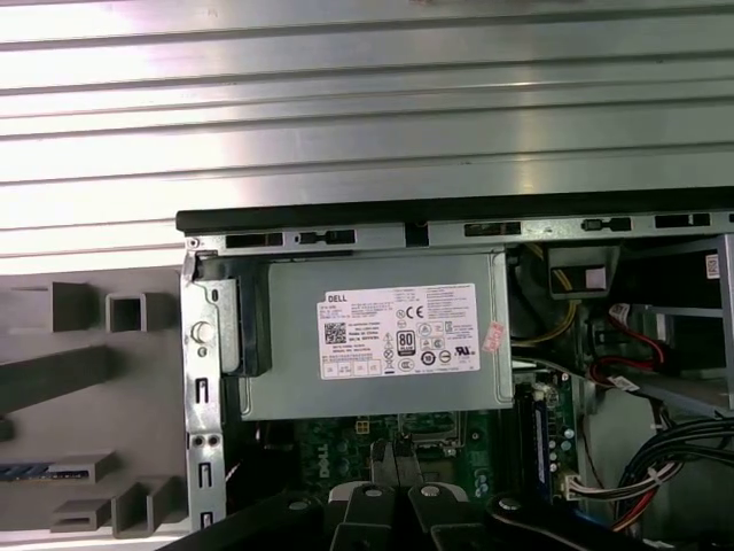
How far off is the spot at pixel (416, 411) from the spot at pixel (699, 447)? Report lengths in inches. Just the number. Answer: 8.1
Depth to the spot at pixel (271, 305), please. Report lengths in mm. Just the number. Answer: 220
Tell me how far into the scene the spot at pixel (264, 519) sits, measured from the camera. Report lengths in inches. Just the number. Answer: 3.7
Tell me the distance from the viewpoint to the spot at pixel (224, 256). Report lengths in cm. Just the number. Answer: 21.1
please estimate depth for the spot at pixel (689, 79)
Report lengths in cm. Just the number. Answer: 38.7
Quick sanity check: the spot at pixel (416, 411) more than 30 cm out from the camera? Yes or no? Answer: No
